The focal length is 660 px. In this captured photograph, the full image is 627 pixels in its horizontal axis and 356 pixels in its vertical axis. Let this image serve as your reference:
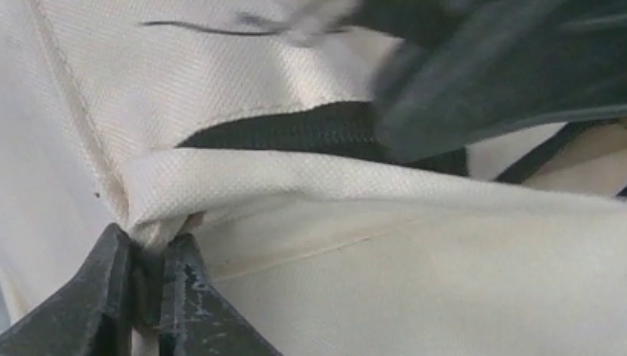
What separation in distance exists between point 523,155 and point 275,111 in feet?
0.475

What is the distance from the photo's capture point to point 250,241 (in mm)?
168

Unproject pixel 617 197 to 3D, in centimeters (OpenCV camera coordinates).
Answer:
(10.4, 0.7, 25.5)

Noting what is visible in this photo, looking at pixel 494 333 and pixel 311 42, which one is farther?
pixel 494 333

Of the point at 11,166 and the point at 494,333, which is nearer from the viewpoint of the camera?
the point at 11,166

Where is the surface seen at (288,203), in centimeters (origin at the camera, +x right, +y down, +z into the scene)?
(-0.6, 0.6, 15.0)

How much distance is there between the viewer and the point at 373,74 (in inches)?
5.47

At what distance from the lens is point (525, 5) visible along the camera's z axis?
11.0 cm

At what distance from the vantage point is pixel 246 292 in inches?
6.91

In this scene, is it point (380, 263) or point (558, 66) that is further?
point (380, 263)

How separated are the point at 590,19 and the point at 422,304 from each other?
116 millimetres

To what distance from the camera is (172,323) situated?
3.55 inches

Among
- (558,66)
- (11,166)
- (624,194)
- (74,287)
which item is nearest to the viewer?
(74,287)

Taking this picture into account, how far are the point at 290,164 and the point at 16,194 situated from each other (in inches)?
3.52

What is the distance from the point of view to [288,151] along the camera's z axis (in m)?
0.135

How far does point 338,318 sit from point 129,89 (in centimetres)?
9.1

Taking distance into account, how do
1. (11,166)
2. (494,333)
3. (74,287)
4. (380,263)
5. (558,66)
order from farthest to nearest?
(494,333), (380,263), (11,166), (558,66), (74,287)

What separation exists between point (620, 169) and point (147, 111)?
19.1 centimetres

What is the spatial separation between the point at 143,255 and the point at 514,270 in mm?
146

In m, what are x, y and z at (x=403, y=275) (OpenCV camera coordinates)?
(0.026, 0.029, 0.207)

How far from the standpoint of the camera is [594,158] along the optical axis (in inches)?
10.30

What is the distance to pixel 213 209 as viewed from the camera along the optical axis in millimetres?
139

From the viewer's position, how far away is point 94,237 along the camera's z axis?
15.1cm
